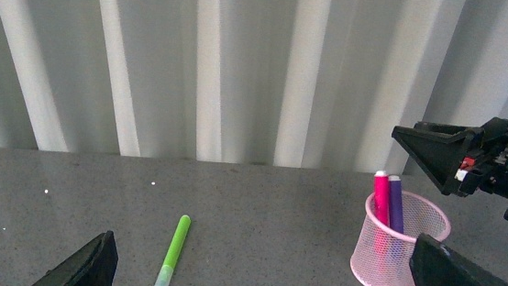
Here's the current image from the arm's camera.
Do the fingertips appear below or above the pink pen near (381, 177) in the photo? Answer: Below
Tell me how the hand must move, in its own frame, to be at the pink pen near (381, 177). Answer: Right: 16.8 cm, then down: 14.6 cm, then forward: 28.1 cm
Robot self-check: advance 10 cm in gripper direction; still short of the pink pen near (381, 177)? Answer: Yep
